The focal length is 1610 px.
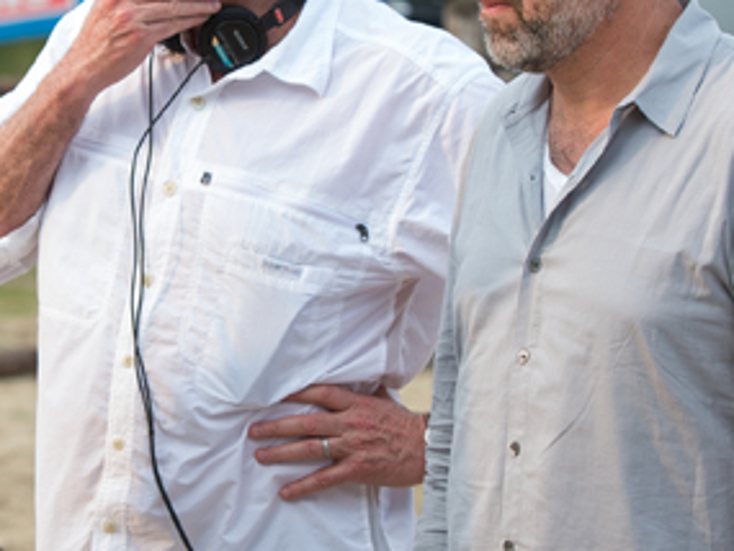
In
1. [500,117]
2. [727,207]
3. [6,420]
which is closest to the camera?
[727,207]

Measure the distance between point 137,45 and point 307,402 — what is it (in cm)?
58

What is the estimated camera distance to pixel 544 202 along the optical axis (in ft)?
6.54

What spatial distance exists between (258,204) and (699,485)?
2.62ft

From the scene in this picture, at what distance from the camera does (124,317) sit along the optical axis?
235 centimetres

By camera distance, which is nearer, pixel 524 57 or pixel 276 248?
pixel 524 57

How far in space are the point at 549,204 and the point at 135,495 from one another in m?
0.76

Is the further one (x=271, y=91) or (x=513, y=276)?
(x=271, y=91)

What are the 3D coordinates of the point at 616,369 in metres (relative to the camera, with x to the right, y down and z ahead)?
(0.28, 0.11, 1.85)

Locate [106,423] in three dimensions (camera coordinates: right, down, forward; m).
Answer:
(-0.38, 0.22, 2.34)

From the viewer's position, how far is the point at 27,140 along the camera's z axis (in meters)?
2.42

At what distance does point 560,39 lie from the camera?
6.39ft

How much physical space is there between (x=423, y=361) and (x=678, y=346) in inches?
33.0

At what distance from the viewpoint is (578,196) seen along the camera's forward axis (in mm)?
1934

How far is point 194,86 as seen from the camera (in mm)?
2447

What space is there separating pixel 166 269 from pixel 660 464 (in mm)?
816

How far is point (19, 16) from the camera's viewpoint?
29.7 ft

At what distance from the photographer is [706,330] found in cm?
183

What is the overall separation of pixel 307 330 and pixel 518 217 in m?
0.48

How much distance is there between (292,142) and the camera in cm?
239

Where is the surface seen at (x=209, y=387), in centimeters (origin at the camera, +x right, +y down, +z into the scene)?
(-23, 16, 230)

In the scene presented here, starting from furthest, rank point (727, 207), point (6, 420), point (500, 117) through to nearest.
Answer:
point (6, 420) → point (500, 117) → point (727, 207)

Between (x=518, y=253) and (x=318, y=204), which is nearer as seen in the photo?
(x=518, y=253)
